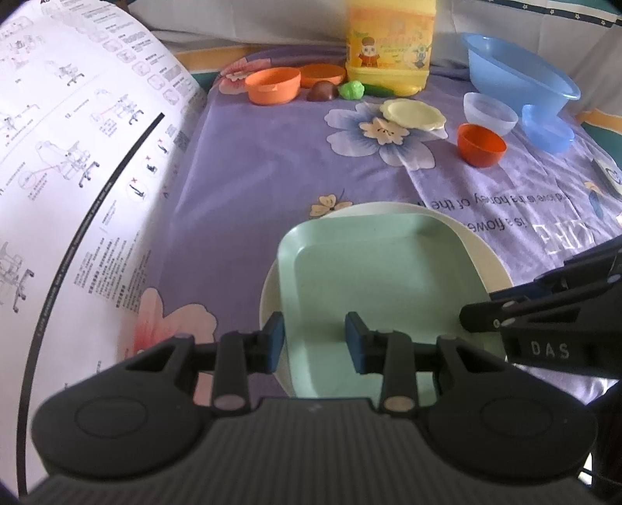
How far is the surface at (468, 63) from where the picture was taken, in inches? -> 18.6
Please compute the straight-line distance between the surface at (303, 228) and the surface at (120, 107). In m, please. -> 0.345
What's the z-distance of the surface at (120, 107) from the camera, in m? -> 0.307
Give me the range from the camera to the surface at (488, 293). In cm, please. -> 16.4
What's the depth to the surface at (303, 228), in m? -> 0.200
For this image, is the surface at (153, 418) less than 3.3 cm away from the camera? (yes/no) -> No.
